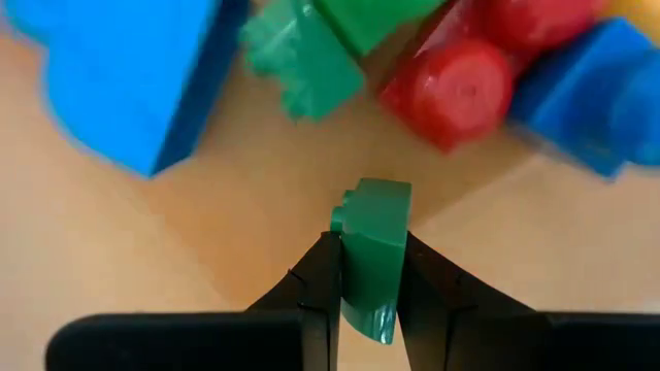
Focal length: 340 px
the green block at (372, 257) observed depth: 8.3 centimetres
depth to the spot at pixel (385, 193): 10.5 centimetres
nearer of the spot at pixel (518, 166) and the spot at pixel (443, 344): the spot at pixel (443, 344)
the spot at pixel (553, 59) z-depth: 9.5 centimetres
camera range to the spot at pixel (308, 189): 14.1 centimetres
